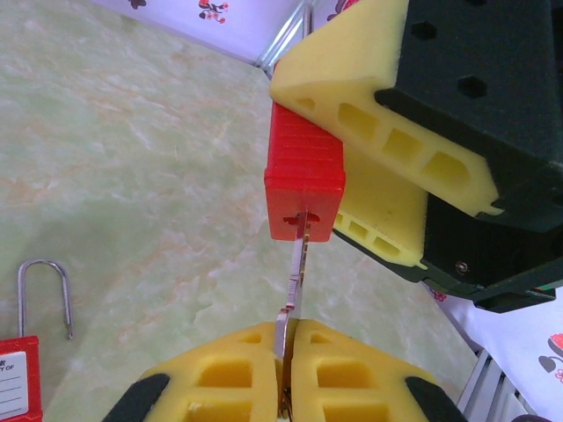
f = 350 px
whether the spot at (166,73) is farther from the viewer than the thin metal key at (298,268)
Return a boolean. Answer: True
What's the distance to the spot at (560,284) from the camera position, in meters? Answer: 0.094
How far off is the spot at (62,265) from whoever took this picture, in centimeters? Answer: 23.8
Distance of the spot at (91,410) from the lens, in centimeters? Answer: 19.6
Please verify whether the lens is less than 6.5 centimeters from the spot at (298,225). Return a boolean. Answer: False
